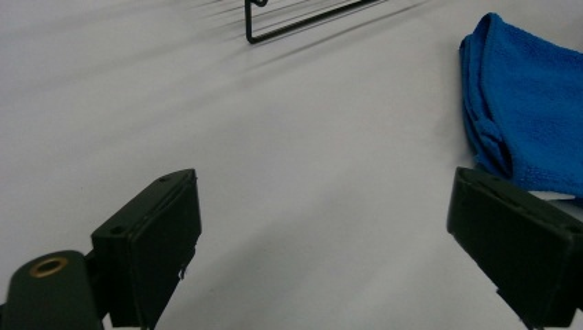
Estimate the camera's range to the surface at (483, 275).
=> approx. 14.2 cm
Estimate the camera's range to the surface at (150, 105).
=> approx. 18.4 cm
Estimate the camera's range to the surface at (52, 224).
=> approx. 13.5 cm
Estimate the camera's range to the surface at (4, 153).
=> approx. 15.5 cm
Estimate the camera's range to the surface at (157, 62).
=> approx. 20.8 cm
